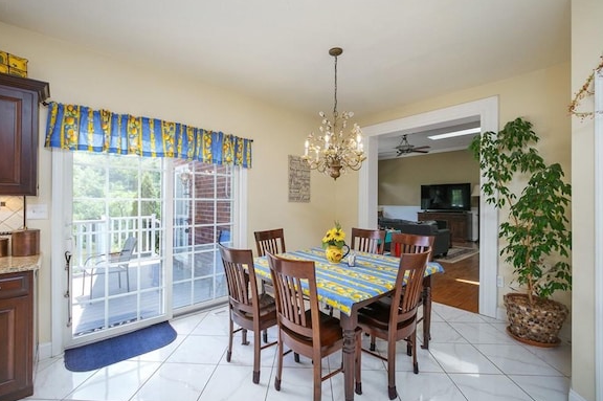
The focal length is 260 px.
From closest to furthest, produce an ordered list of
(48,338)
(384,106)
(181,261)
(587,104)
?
(587,104)
(48,338)
(181,261)
(384,106)

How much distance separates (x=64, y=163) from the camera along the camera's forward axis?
223 cm

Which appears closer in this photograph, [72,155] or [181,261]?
[72,155]

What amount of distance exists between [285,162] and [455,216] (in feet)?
22.1

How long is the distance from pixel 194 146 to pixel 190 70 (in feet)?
2.60

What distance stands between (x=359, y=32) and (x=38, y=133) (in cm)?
269

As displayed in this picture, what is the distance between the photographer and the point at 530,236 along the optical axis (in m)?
2.55

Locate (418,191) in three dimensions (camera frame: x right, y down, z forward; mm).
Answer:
(4090, -326, 9332)

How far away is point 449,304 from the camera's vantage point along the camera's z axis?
353 centimetres

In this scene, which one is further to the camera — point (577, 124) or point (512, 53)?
point (512, 53)

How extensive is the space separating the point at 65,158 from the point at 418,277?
3.03 metres

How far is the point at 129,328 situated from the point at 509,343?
147 inches

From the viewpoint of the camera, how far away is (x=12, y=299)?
165cm

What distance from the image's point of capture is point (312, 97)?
11.6 ft

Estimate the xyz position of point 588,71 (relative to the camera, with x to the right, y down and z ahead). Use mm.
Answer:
(1748, -783, 1642)

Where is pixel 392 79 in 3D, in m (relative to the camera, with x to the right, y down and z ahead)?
(1.03, -1.38, 3.02)

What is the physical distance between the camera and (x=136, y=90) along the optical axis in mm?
2631

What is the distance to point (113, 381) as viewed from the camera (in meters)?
1.92

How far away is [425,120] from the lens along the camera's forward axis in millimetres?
3630

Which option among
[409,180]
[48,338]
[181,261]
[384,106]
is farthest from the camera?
[409,180]

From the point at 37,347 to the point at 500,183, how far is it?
467 centimetres

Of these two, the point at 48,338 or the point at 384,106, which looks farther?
the point at 384,106

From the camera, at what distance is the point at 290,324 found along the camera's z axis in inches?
67.9
